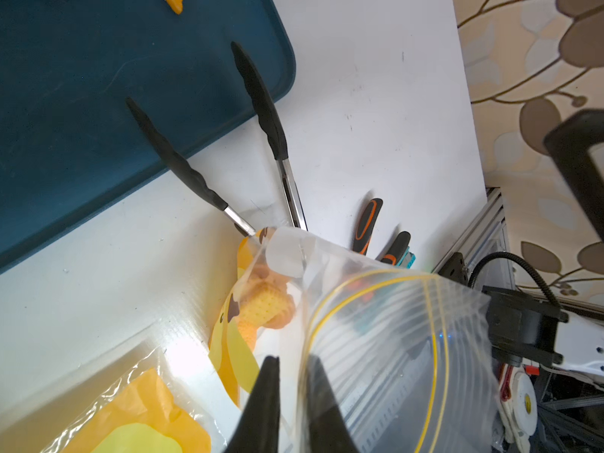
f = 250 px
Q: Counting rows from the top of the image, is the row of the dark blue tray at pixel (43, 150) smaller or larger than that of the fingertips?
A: smaller
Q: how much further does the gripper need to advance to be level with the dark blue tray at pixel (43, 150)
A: 106 mm
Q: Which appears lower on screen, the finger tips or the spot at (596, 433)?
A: the spot at (596, 433)
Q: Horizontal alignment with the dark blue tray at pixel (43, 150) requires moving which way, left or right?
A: left
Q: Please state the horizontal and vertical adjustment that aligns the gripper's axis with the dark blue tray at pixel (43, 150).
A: left 163 mm, up 54 mm
